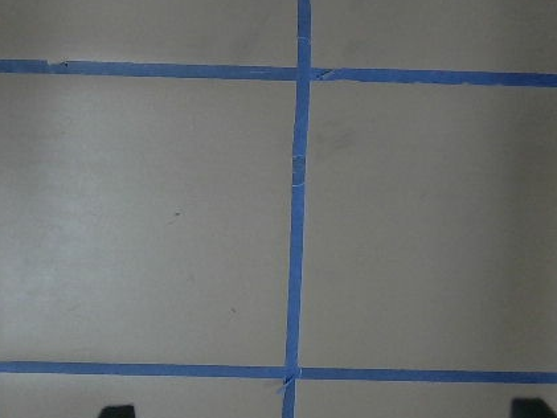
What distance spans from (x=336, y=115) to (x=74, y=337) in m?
0.274

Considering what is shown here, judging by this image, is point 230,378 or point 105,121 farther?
point 230,378

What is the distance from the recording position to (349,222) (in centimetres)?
48.2

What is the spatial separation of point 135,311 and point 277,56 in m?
0.230

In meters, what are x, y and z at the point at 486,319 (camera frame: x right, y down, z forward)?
(0.168, 0.089, 0.500)

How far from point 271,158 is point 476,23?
0.182 m

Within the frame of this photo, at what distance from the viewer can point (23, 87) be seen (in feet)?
1.498

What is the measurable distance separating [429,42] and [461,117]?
61 mm

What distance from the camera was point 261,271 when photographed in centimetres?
48.9

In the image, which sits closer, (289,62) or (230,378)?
(289,62)

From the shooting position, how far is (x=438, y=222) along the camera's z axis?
1.585 feet

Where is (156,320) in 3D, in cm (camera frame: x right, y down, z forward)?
(-9.8, 9.0, 49.5)

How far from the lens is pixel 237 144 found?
1.537 ft

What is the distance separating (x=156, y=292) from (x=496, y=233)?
0.896ft

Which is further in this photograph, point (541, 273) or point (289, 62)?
point (541, 273)

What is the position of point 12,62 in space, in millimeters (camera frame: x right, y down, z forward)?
(-198, -109, 453)

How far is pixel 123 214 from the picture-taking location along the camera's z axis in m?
0.478

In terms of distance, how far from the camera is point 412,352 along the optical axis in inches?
19.86

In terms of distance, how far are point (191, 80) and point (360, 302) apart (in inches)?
8.63

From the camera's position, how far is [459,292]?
0.495m

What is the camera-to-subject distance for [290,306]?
1.624 ft
